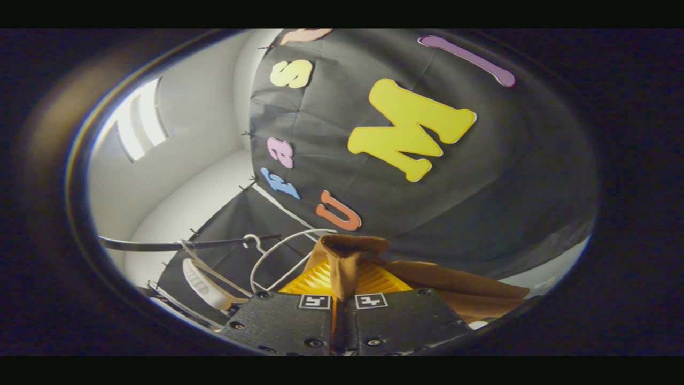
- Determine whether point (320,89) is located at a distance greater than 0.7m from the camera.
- No
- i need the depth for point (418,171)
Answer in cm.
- Around 48.7cm
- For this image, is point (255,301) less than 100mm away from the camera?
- Yes
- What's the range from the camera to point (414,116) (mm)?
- Around 332mm
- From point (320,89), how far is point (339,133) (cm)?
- Around 20.6cm
